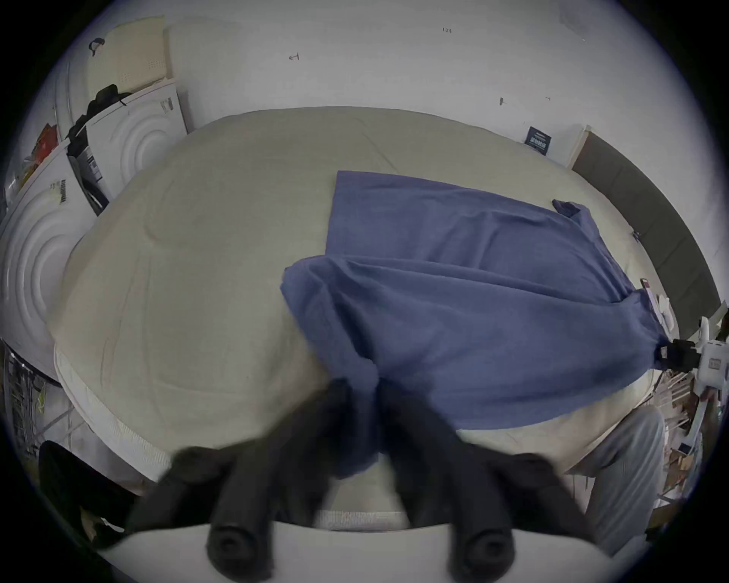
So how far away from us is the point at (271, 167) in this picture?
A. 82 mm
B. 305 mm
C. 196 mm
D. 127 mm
B

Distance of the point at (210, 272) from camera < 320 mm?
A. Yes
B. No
A

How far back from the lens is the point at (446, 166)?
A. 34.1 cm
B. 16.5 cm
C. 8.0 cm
A

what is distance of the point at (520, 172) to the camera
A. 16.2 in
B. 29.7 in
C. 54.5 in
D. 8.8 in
A

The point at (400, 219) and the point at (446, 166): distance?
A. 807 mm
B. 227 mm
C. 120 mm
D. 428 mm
B

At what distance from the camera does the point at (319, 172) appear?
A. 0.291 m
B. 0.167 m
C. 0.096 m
A

